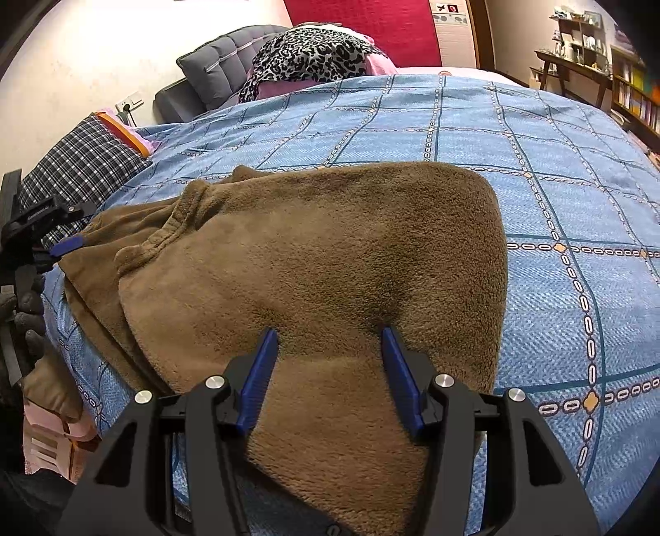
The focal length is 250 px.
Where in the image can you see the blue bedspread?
(556,164)

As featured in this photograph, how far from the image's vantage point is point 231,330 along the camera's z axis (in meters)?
0.128

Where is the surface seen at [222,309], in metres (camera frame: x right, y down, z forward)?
(-0.059, 0.023, 0.136)

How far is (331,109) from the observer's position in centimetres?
47.1

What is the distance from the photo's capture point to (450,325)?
0.101 meters

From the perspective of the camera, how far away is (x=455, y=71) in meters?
1.427

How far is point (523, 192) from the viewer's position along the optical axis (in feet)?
0.637

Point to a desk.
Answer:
[570,65]

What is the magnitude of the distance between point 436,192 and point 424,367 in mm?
97

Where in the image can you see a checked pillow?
(78, 173)

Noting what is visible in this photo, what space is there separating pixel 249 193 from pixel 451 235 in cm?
16.2

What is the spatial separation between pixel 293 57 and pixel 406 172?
109.7 centimetres

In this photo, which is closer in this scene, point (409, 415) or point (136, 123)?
point (409, 415)

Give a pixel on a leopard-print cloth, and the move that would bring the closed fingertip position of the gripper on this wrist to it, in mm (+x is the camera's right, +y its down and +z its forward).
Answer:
(309, 54), offset (-70, -934, 637)

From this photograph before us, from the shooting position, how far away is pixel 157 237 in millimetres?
208

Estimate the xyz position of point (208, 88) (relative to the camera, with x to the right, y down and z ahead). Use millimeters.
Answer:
(-667, -1025, 1039)

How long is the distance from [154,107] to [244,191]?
1.409 m

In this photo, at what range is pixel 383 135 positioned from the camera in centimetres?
34.0

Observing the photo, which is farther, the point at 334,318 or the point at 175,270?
the point at 175,270

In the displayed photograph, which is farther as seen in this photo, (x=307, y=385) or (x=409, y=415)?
(x=307, y=385)

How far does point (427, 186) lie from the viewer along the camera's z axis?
134mm
